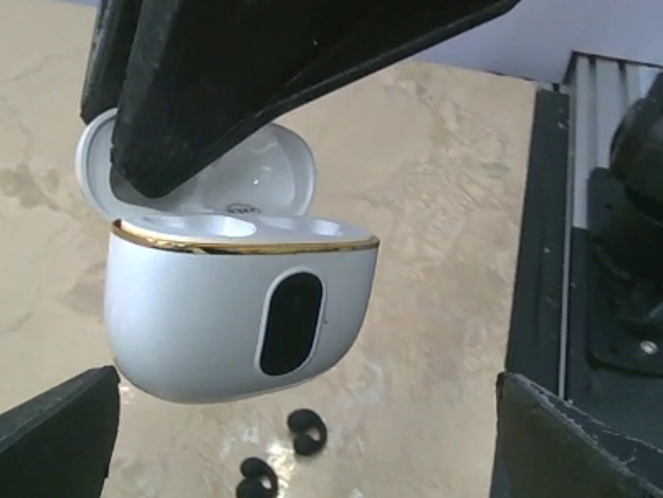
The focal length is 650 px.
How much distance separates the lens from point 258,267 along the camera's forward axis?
4.04 inches

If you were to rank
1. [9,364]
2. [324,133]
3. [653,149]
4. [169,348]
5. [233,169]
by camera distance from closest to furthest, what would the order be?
1. [169,348]
2. [233,169]
3. [653,149]
4. [9,364]
5. [324,133]

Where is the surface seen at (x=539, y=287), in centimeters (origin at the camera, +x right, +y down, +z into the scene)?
(14.9, 2.7, 45.8)

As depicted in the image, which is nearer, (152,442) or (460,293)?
(152,442)

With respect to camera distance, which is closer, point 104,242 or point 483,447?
point 483,447

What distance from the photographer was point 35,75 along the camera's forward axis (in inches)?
24.60

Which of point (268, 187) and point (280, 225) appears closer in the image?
point (280, 225)

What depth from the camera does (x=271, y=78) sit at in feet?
0.39

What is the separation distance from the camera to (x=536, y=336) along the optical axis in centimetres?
42.6

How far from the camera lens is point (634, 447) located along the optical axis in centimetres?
9.6

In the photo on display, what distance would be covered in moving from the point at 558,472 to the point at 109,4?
10.5 cm

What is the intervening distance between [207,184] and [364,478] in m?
0.27

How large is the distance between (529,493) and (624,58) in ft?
2.12

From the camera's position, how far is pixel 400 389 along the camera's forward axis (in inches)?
15.54

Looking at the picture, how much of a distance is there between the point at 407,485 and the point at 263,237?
0.28m

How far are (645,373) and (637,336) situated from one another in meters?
0.03

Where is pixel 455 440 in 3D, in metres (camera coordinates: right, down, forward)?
(0.073, 0.112, 0.372)

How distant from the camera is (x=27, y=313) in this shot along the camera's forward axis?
0.43 meters

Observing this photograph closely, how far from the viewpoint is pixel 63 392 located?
0.12 meters

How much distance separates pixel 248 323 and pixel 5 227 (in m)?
0.44

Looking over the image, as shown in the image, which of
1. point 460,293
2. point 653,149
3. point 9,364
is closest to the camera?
point 653,149

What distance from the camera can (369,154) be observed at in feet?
1.83

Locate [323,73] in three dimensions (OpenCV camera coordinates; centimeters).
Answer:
(-0.1, -3.2, 12.0)
